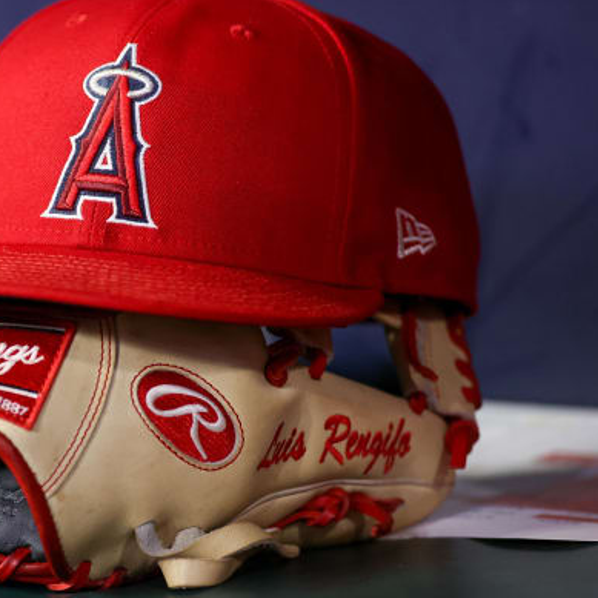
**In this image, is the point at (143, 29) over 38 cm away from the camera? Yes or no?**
Yes.

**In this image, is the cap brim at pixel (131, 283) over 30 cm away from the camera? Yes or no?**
Yes.

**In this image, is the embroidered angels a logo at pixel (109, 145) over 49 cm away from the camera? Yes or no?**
Yes.

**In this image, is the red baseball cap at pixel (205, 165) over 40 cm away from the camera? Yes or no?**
Yes.

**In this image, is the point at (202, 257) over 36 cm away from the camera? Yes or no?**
Yes.

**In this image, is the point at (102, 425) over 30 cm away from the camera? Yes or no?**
Yes.

